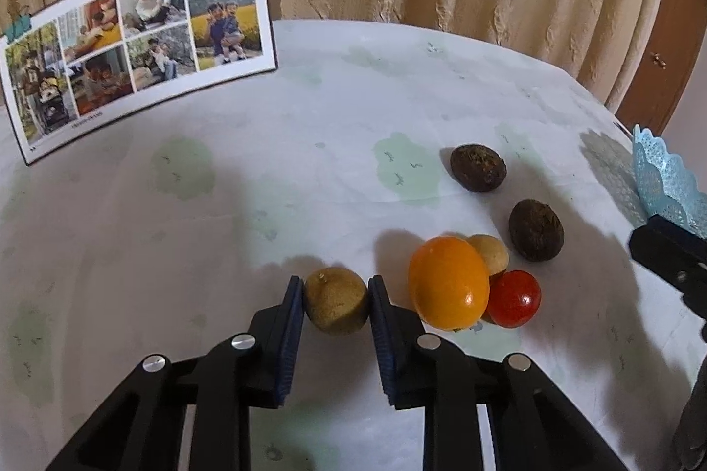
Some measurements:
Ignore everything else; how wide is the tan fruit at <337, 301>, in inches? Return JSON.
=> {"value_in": 0.9}
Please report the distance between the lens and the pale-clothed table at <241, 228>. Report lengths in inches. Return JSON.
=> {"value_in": 6.3}
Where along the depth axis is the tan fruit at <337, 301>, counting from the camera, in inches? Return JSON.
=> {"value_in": 4.1}
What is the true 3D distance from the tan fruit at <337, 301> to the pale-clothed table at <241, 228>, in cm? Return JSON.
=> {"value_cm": 7.9}
